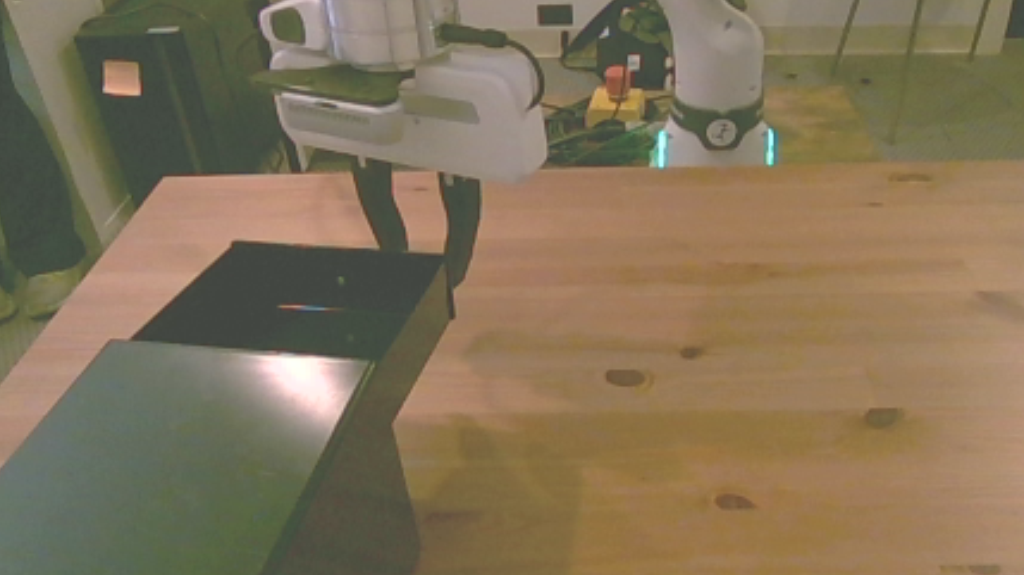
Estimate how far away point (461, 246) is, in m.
0.640
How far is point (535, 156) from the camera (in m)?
0.586
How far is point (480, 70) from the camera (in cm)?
55.7
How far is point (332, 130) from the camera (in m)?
0.636
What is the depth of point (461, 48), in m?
0.573
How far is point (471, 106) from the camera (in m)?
0.574
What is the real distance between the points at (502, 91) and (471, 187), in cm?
8.1
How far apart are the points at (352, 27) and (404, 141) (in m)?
0.087
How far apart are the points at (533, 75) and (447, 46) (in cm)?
6.0
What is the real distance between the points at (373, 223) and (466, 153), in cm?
11.9
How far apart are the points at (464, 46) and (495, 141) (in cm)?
6.1
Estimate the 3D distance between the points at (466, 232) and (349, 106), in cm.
11.3
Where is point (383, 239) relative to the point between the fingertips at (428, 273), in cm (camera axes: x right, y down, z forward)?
-3.2, -2.4, -0.6
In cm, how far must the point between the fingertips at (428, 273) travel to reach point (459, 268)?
4.4
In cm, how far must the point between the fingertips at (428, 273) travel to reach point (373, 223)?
5.4
